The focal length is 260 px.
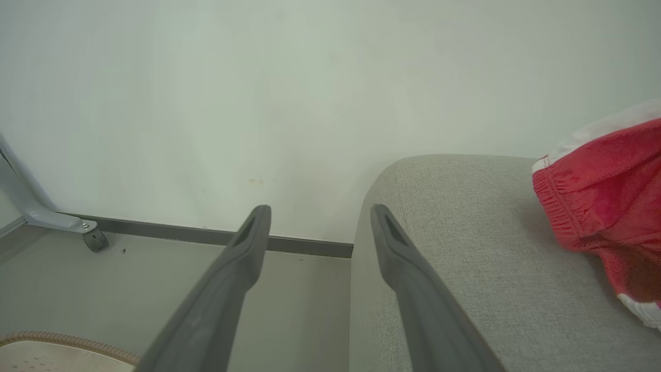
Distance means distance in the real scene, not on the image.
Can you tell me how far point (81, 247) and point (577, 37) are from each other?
44.01 inches

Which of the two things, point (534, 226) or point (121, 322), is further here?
point (121, 322)

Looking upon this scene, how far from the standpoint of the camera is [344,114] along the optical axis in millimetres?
446

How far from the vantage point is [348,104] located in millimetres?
435

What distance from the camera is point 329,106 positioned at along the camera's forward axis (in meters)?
0.44

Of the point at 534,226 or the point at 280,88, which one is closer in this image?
the point at 534,226

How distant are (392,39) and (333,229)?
391 millimetres

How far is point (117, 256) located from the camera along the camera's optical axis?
62.6cm

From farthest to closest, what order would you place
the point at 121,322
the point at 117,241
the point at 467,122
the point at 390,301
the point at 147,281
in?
the point at 117,241, the point at 147,281, the point at 121,322, the point at 467,122, the point at 390,301

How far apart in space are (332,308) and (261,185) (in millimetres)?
309

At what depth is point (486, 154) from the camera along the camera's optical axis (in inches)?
17.78

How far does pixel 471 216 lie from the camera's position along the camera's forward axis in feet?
0.83

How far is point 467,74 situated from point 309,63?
0.818ft

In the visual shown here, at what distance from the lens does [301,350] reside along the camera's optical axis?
47.3 cm

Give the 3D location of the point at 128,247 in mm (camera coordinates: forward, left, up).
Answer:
(650, 541, -111)

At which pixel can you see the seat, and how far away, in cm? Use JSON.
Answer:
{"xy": [464, 232], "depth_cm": 23.7}

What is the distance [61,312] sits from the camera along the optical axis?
1.630 feet

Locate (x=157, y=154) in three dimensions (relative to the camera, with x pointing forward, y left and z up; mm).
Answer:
(538, 380, 111)
